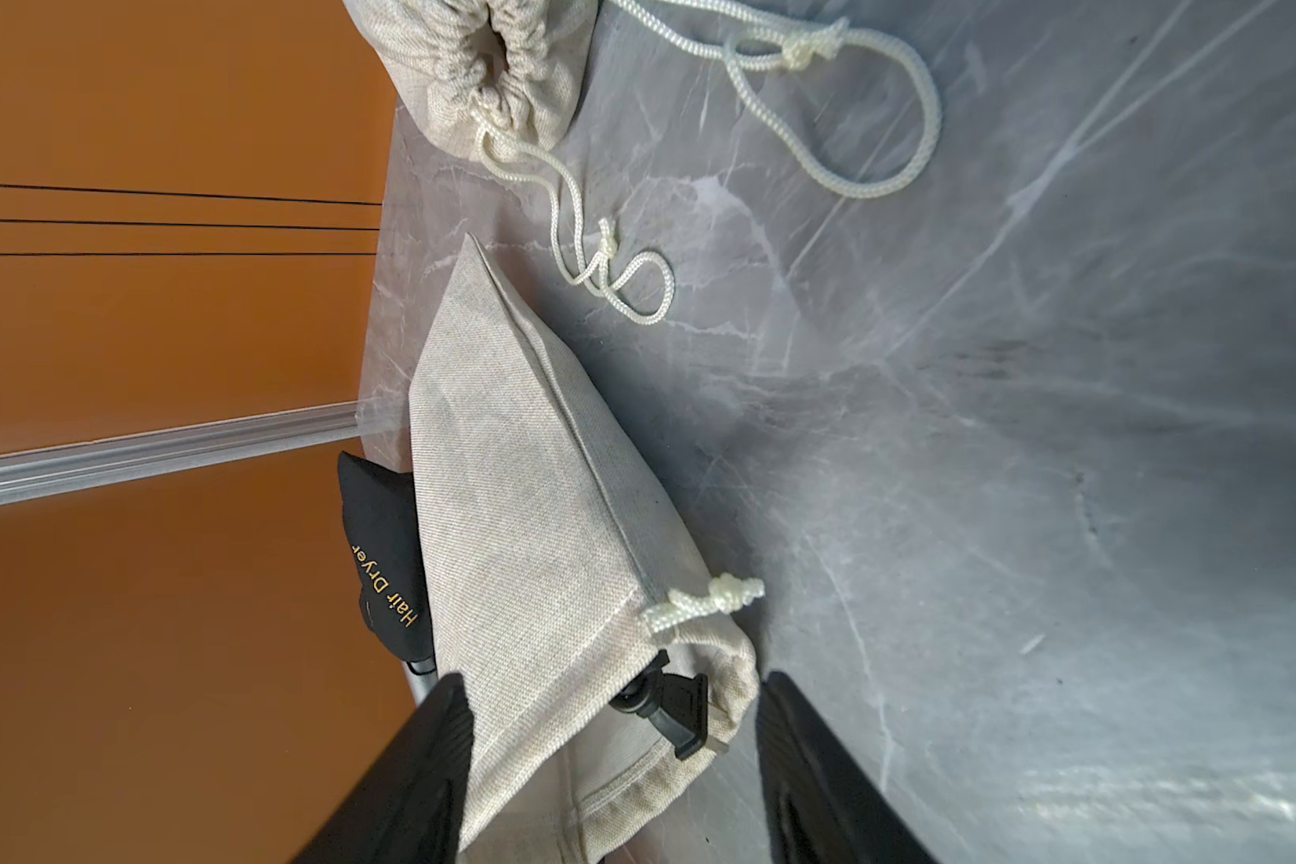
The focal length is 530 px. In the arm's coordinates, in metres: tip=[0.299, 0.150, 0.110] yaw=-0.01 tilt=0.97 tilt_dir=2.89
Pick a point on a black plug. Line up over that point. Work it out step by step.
Black plug: pixel (679, 711)
Where the gripper would land: (901, 537)
Gap right in the image ≈ -0.058 m
Gap up in the image ≈ -0.087 m
Image right, in the arm's axes = (cos(yaw), sin(yaw)) = (cos(-0.01), sin(-0.01)) = (1.000, -0.010)
Image up, in the arm's axes = (-sin(yaw), cos(yaw)) = (0.010, 1.000)
Move = gap right · image right + gap up · image up = -0.058 · (1.000, -0.010) + (-0.087) · (0.010, 1.000) = (-0.059, -0.086) m
Goal = tip + move = (0.299, 0.150) + (-0.059, -0.086) = (0.240, 0.064) m
Length of the move = √((-0.059)² + (-0.086)²) = 0.104 m
Lined up before moving (within 0.02 m)? 0.104 ≥ 0.02, so no
